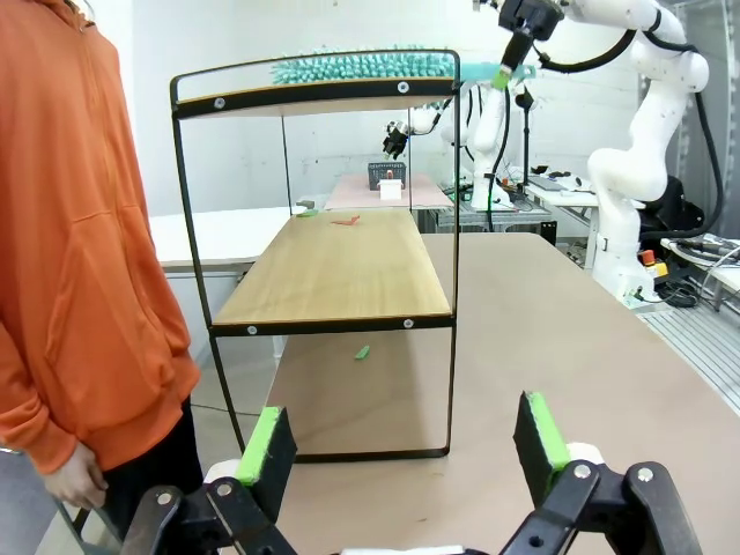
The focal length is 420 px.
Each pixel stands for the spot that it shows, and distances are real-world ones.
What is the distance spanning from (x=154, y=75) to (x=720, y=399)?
2333 mm

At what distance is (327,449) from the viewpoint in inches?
16.28

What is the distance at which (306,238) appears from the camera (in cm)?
53.8

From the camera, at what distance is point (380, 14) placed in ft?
8.931

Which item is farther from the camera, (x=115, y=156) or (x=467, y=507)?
(x=115, y=156)

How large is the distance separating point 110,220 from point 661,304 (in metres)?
1.199

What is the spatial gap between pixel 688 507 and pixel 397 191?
6.130ft

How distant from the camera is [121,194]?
46.3 cm

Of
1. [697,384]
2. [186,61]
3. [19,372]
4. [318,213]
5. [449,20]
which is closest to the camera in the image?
[19,372]

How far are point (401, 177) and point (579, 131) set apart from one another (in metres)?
2.047

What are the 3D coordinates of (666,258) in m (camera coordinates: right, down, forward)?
(0.929, -0.130, 1.123)

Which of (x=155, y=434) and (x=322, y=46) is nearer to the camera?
(x=155, y=434)

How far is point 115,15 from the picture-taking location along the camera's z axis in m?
1.208

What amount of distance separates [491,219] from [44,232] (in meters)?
1.895

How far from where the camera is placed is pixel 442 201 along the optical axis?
1.951m

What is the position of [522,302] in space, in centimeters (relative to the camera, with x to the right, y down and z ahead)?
(25.3, 0.6, 70.8)

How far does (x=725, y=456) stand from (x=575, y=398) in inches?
8.15

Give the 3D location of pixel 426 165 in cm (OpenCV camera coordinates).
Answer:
(34.1, -95.4, 288.2)

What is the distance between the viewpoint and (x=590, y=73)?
2.876 meters

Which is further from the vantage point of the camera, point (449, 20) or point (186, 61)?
point (449, 20)

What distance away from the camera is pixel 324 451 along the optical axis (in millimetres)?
409

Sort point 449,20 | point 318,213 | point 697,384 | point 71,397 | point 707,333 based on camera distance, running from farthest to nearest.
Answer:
point 449,20, point 707,333, point 318,213, point 697,384, point 71,397

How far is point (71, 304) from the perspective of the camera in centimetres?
36.9
